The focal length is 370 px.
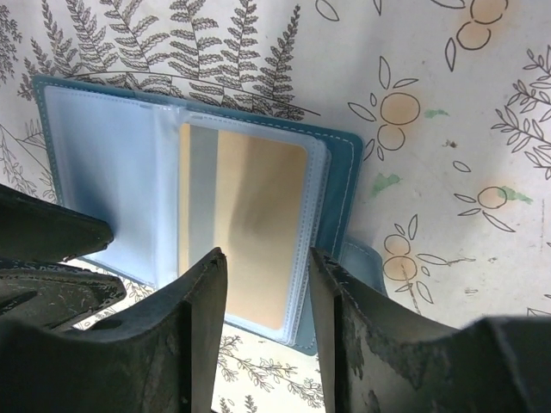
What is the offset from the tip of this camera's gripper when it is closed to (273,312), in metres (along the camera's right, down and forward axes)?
(0.002, 0.027, 0.016)

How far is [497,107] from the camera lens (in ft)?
0.38

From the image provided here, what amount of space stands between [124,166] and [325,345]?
120mm

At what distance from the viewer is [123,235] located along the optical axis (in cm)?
18.6

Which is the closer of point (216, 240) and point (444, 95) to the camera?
point (444, 95)

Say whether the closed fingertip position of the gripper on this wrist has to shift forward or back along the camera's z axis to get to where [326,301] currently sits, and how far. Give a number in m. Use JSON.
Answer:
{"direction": "back", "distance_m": 0.044}

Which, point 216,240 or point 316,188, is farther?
point 216,240

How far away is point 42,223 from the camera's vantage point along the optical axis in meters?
0.17

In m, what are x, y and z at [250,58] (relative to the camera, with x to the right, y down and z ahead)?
(-0.010, -0.056, 0.140)

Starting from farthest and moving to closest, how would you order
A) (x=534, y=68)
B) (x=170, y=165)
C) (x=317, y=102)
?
(x=170, y=165) > (x=317, y=102) > (x=534, y=68)

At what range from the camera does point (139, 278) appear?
19.4cm

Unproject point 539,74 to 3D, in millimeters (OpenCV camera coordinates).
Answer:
(77, -39, 109)

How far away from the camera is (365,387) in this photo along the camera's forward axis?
62 millimetres

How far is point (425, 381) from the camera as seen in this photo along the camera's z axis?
0.05 m

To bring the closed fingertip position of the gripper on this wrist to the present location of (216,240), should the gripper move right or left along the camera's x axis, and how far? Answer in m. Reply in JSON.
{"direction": "left", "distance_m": 0.023}

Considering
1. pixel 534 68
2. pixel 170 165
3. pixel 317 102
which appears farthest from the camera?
pixel 170 165

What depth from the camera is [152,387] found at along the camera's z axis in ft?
0.20

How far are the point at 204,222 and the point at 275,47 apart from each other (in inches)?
3.00

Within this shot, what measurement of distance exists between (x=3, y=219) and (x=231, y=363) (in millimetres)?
131

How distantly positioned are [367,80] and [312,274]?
7.2 cm

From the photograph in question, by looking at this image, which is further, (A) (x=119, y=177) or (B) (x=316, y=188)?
(A) (x=119, y=177)

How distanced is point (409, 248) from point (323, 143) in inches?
2.05

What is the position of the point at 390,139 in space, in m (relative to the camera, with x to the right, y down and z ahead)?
(0.040, -0.023, 0.131)

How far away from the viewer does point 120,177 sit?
173mm

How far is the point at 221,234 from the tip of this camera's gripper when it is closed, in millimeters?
24

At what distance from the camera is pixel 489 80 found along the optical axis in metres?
0.11

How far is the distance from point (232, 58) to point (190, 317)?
4.00 inches
